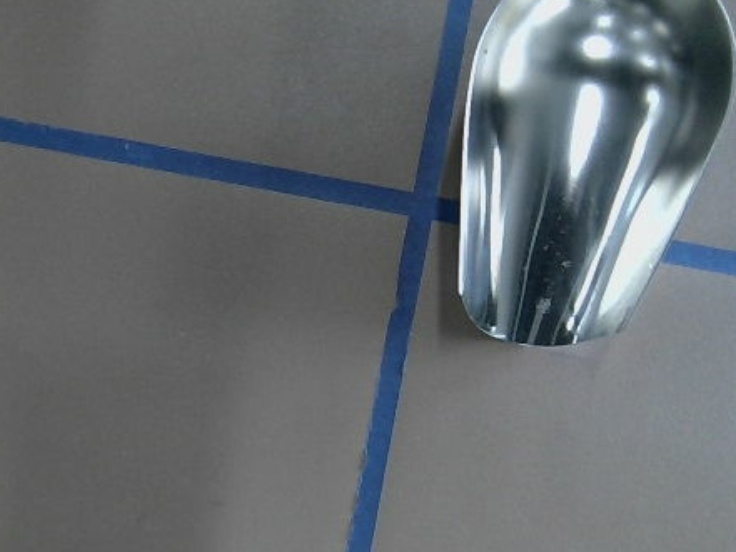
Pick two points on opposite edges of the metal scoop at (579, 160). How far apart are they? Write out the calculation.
Real size: about 9.0 cm
Edges: (465, 155), (703, 166)
Apparent size = sqrt((703 - 465)^2 + (166 - 155)^2) = 238 px
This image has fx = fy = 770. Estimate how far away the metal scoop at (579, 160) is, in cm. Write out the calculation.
Distance from the camera = focal length * real size / apparent size = 770 * 9.0 / 238 = 29.1 cm
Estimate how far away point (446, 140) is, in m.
0.325
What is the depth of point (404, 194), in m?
0.325
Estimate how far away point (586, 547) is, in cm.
32.9
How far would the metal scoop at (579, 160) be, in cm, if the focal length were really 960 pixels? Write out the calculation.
Distance from the camera = focal length * real size / apparent size = 960 * 9.0 / 238 = 36.3 cm
